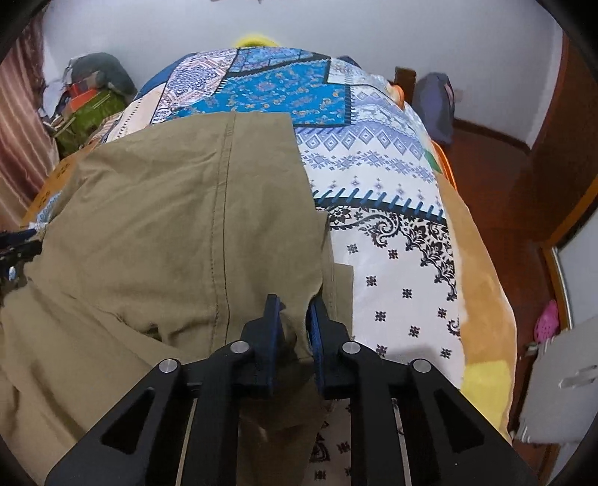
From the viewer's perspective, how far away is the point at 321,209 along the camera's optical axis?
0.532 ft

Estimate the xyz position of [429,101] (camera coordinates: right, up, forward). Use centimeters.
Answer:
(74.5, 79.6, 89.4)

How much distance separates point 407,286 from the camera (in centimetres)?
12.9

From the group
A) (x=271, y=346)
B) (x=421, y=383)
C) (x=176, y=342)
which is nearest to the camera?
(x=421, y=383)

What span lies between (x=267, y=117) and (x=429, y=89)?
1.257m

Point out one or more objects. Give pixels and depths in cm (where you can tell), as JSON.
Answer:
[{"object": "bag", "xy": [435, 108], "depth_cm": 88.7}, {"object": "wooden floor", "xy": [497, 209]}]

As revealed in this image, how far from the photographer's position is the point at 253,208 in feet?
0.495

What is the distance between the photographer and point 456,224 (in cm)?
15.5

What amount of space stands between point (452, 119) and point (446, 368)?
4.678ft

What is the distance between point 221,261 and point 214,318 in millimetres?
35

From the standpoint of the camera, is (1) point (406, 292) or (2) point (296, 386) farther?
(1) point (406, 292)

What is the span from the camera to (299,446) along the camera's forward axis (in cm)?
8.6

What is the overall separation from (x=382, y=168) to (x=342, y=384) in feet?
0.550

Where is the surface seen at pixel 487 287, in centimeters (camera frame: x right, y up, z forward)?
(16.7, -3.4, 14.1)

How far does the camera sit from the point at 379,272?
0.446 feet

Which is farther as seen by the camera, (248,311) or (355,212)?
(355,212)

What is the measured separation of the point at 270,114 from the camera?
0.753ft

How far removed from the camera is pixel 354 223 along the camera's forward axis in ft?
0.504
